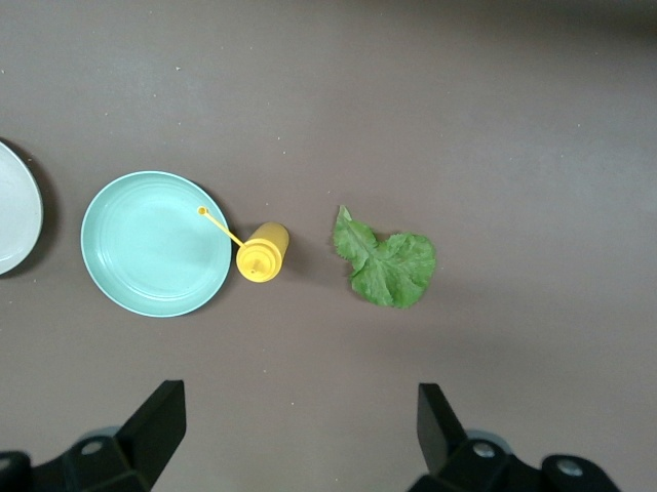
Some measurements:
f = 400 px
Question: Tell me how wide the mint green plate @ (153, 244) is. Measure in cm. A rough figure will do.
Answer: About 17 cm

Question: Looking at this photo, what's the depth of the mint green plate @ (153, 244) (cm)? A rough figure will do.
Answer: About 55 cm

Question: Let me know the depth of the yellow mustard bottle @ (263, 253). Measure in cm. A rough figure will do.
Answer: About 40 cm

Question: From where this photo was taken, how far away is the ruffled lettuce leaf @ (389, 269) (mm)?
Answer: About 558 mm

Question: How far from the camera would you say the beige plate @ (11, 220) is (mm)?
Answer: About 533 mm

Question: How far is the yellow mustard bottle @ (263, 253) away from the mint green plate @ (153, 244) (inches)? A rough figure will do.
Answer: About 9 in

